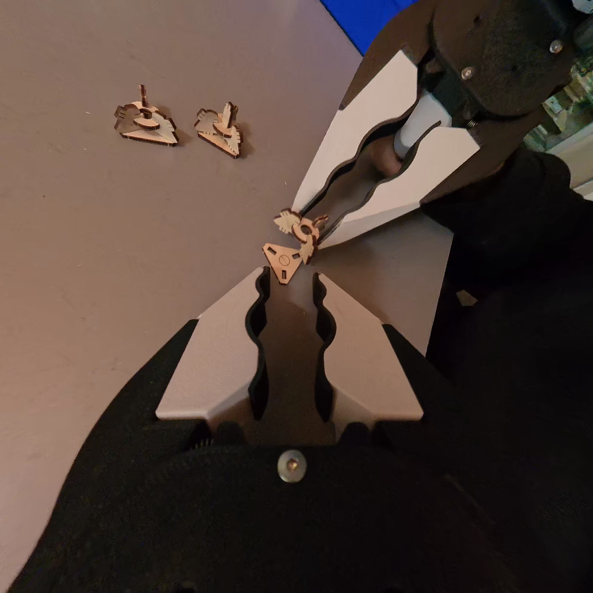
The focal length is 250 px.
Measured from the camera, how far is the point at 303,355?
15.5cm

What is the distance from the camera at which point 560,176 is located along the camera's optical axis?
0.215 meters

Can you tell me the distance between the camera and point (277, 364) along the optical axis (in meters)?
0.146

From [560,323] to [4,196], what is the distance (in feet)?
1.101

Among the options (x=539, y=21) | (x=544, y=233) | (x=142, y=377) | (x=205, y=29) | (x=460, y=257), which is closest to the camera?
(x=142, y=377)

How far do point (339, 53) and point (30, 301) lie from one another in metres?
0.357

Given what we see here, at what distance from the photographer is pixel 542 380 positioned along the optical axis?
16.8cm

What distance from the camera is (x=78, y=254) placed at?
121 mm

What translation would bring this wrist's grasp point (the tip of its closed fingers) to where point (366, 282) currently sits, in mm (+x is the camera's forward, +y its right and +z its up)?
(42, 55, -4)

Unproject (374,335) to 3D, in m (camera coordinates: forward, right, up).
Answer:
(0.089, 0.028, -0.014)

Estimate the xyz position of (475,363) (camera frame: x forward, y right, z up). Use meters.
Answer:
(0.199, 0.143, -0.054)

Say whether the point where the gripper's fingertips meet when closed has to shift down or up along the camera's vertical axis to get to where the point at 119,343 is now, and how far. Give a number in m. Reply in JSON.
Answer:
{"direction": "down", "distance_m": 0.037}

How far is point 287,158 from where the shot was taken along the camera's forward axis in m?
0.197

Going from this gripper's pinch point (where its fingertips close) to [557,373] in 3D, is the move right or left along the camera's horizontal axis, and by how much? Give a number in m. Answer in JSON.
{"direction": "right", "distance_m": 0.172}

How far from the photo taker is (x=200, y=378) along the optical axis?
0.072 m

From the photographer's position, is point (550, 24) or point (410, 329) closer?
point (550, 24)

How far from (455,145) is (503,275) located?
7.16 inches

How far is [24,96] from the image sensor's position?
130mm

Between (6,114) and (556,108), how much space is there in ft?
15.516

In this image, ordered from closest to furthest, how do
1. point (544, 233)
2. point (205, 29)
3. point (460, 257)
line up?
point (205, 29), point (544, 233), point (460, 257)

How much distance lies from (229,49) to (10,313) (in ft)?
0.794

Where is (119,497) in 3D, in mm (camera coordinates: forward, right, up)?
(48, -34, -39)

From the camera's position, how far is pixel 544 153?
22.2cm

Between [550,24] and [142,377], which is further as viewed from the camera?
[550,24]

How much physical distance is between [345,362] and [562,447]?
0.171 metres

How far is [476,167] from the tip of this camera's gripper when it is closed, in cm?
11.3
